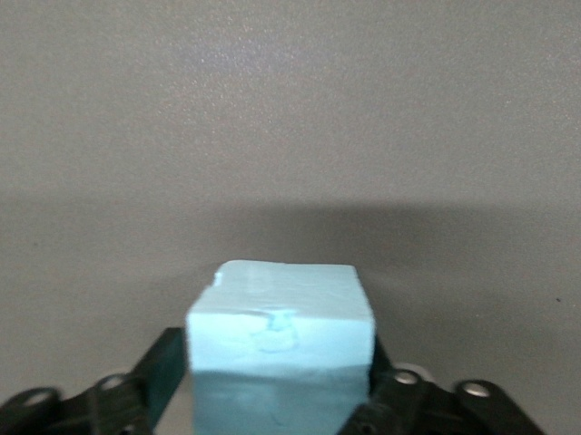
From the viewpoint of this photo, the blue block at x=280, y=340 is 11 centimeters away.
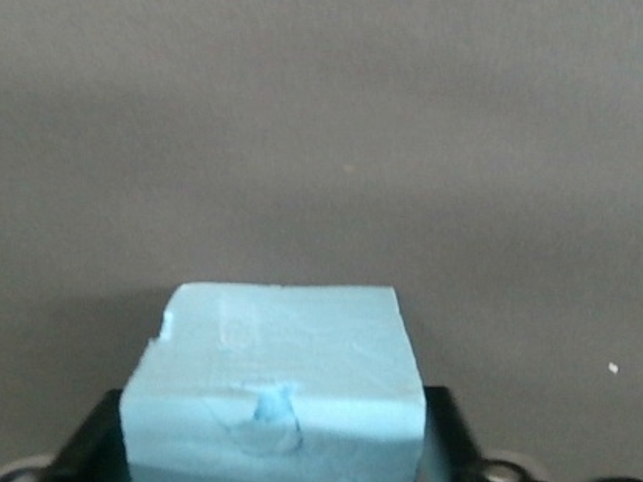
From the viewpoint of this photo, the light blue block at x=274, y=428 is 13 centimeters away.
